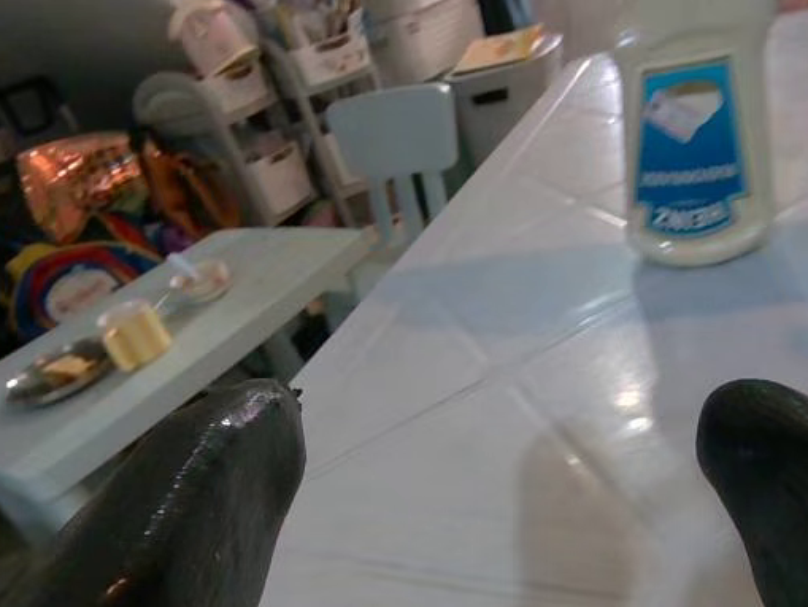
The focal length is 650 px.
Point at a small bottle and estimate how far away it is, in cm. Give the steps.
Pixel: (689, 56)
Opposite edges: (626, 131), (767, 131)
Apparent size = 767 - 626 = 141 px
Real size ≈ 5.2 cm
Depth = focal length · real size / apparent size = 650 · 5.2 / 141 = 24.0 cm
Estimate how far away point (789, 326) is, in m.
0.228
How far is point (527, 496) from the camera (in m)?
0.194
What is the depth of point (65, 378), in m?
0.953
